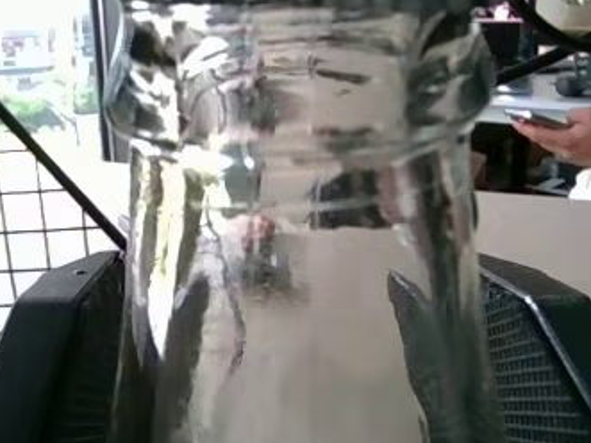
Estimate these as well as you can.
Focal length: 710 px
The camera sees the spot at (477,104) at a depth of 2.8 inches.
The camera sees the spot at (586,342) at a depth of 2.8 inches.
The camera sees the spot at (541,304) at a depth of 2.9 inches.
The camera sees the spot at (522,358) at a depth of 2.8 inches.
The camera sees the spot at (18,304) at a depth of 2.8 inches.
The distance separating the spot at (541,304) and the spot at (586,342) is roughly 0.2 inches.
